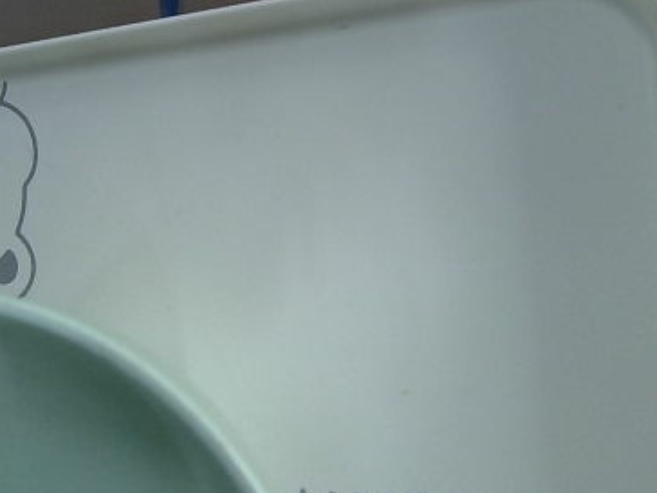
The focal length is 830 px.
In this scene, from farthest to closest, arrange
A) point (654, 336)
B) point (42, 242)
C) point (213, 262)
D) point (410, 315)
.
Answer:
point (42, 242) → point (213, 262) → point (410, 315) → point (654, 336)

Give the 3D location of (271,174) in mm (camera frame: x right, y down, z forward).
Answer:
(-22, -27, 315)

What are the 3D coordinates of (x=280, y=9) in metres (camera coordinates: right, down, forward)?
(-0.018, -0.088, 0.307)

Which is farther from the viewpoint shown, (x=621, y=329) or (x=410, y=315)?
(x=410, y=315)

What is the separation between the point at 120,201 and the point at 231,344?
75 mm

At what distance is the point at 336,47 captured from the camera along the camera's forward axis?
30.4 centimetres

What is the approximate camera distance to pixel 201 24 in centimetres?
31.7

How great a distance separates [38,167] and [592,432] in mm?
238

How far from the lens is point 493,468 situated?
0.295 m

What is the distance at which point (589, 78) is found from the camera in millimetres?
277

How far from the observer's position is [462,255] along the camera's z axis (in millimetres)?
294

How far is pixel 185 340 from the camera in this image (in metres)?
0.330

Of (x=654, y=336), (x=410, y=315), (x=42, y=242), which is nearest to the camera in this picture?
(x=654, y=336)

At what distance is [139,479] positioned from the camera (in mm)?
192

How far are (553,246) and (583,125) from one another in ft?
0.133

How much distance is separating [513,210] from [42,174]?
195mm

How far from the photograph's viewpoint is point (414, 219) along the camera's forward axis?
0.299 metres

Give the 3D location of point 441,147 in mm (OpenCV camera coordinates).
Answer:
(39, -35, 294)

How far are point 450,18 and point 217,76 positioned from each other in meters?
0.091

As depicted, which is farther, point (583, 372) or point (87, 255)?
point (87, 255)

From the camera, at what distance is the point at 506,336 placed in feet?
0.955

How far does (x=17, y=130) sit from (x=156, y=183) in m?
0.073

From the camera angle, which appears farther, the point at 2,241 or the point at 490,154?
the point at 2,241
